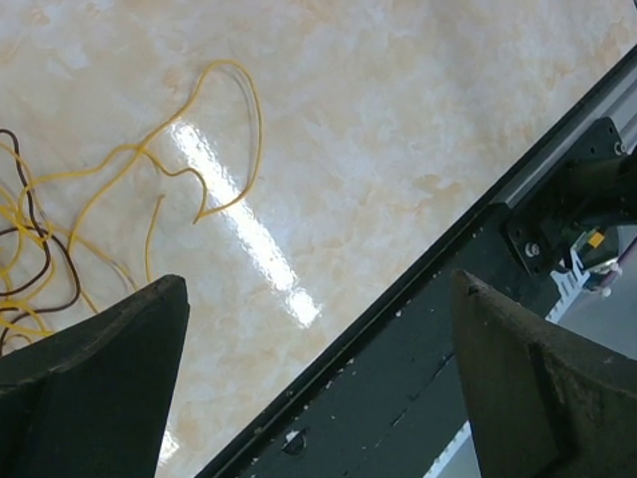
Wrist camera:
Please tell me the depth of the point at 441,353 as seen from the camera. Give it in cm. 42.1 cm
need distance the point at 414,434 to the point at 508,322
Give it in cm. 33.0 cm
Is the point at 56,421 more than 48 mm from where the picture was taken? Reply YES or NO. YES
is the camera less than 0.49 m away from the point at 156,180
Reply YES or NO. YES
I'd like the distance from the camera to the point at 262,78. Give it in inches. 13.7 in
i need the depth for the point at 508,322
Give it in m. 0.105 m
